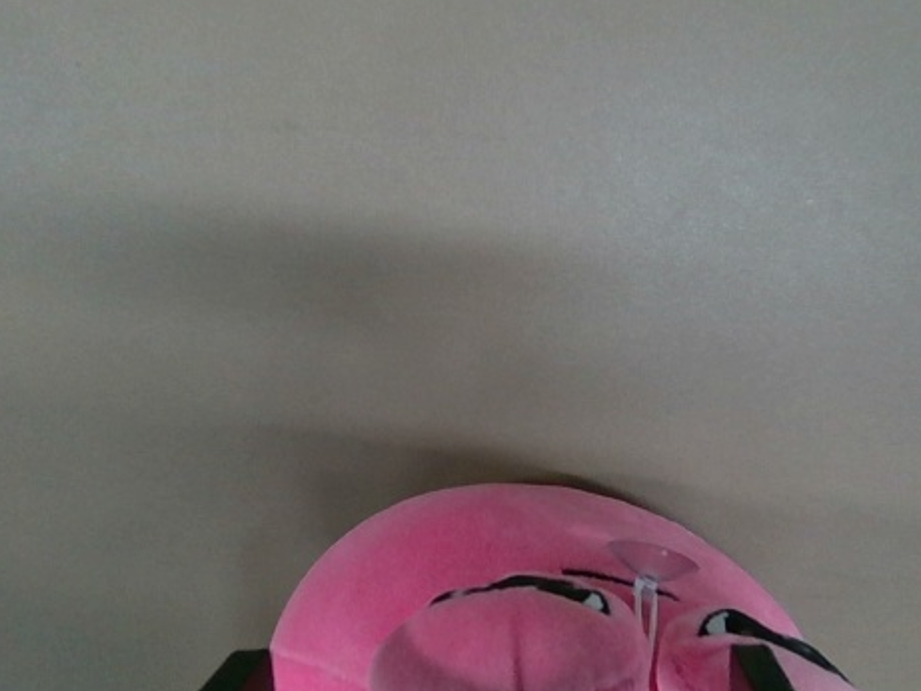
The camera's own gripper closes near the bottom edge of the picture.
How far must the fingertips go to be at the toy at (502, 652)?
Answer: 5 millimetres
